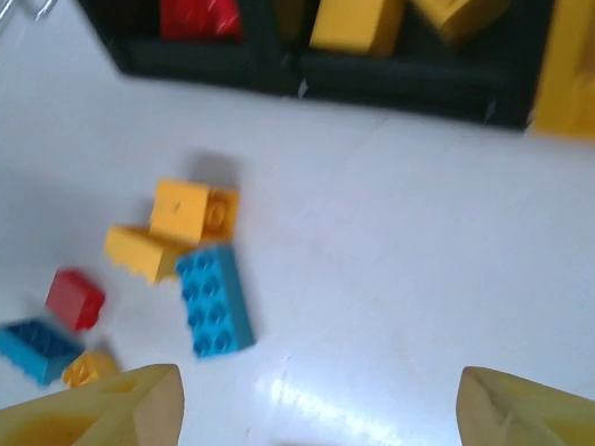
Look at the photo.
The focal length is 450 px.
Q: Work out the vector from the gripper's fingertips to the yellow square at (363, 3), giving x, y, z in millimeters along the camera axes x right, y forward, z up.
A: (22, 114, 138)
